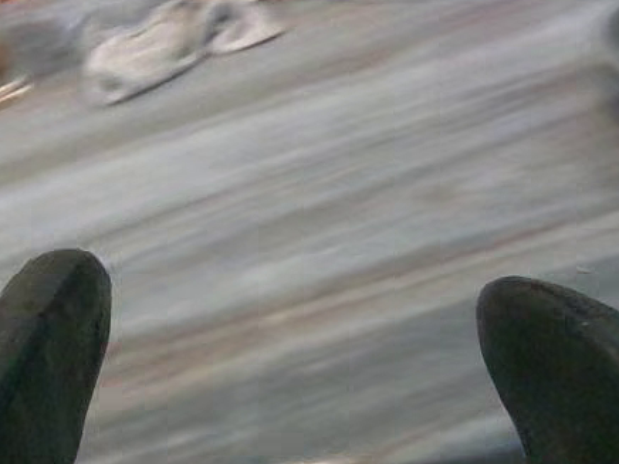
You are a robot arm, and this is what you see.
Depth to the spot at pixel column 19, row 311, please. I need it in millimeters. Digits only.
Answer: 72
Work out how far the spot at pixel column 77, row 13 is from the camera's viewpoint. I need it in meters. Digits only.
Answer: 0.456
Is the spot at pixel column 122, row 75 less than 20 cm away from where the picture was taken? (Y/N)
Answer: N
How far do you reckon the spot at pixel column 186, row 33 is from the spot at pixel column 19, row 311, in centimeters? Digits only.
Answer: 39.9
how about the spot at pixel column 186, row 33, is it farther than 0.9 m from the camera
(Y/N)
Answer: N
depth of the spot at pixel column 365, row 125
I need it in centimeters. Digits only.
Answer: 30.4
